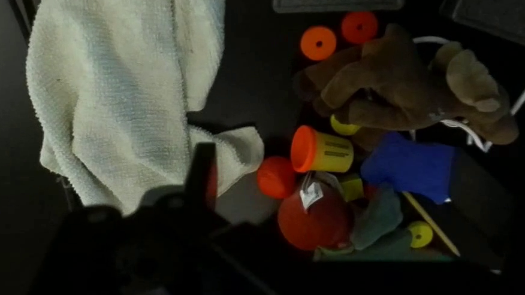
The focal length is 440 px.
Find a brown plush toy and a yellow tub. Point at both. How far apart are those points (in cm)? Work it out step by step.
Brown plush toy: at (406, 89), depth ≈ 38.7 cm
Yellow tub: at (327, 151), depth ≈ 45.2 cm
Difference across the image ≈ 8.6 cm
Depth difference = 45.2 − 38.7 = 6.5 cm
Distance = √(difference across the image² + depth difference²) = √(8.6² + 6.5²) = 10.8 cm
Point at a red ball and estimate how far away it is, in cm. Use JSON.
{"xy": [313, 218], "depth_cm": 46.1}
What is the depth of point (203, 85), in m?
0.449
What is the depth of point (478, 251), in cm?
54.6
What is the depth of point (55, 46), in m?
0.411
